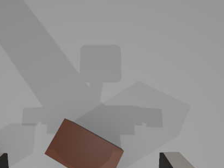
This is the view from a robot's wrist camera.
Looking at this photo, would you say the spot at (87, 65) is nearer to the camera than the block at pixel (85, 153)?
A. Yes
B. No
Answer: B
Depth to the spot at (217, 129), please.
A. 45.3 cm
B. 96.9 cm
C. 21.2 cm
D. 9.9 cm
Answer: C
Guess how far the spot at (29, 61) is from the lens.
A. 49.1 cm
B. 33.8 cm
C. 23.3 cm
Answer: C
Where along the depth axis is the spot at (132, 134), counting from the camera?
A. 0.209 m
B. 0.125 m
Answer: A
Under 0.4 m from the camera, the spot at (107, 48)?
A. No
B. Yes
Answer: B
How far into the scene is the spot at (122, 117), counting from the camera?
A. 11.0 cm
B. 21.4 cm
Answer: B
